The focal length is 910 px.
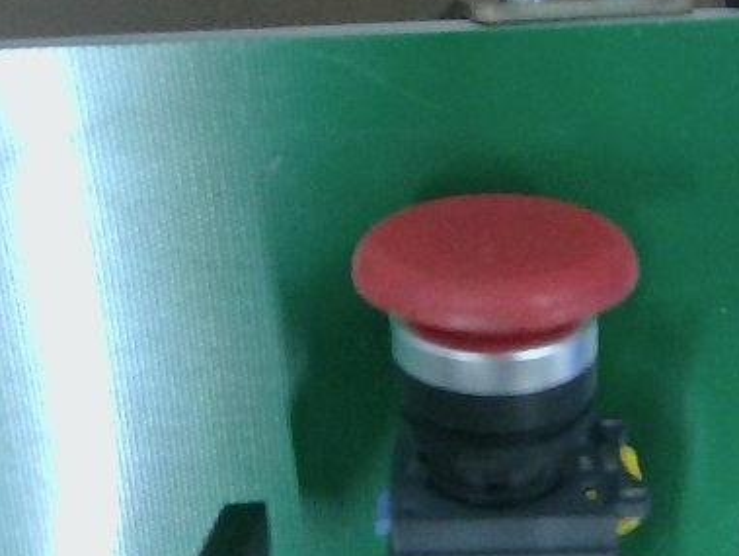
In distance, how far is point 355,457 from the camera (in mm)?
161

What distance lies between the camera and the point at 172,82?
0.14m

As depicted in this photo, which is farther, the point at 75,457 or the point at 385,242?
the point at 75,457

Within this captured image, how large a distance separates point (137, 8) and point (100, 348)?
9.0 centimetres

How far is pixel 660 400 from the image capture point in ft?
0.50

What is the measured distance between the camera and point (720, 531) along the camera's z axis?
160mm

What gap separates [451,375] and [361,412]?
1.43 inches

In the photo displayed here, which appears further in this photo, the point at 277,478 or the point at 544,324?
the point at 277,478

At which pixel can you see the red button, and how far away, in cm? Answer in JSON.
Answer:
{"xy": [496, 322], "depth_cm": 12.0}

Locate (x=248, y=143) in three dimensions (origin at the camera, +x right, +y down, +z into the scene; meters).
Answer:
(-0.019, -0.022, 0.146)

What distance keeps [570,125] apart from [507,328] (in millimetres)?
39

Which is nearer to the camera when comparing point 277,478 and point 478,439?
point 478,439

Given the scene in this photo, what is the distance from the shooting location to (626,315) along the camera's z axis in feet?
0.49

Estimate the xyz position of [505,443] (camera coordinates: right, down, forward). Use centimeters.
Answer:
(1.9, 2.3, 12.8)

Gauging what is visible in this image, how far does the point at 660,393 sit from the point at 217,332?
76mm

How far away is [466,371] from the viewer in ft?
0.41

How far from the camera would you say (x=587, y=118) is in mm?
139

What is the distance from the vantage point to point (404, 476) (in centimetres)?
13.8
